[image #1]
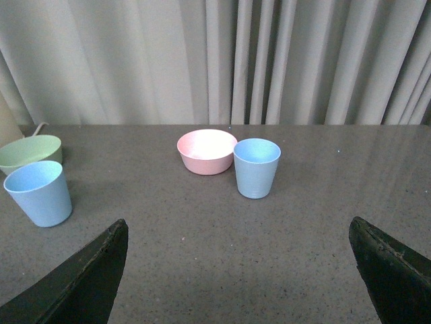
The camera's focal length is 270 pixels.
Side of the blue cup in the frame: left.
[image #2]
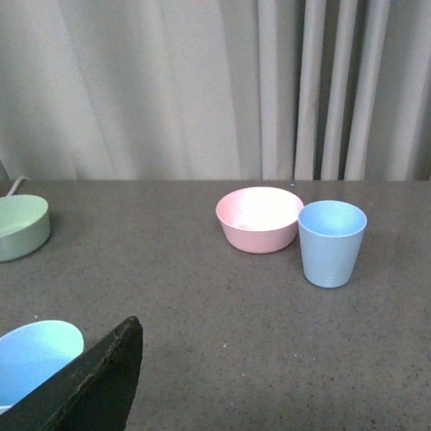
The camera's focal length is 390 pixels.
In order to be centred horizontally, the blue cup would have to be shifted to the left.
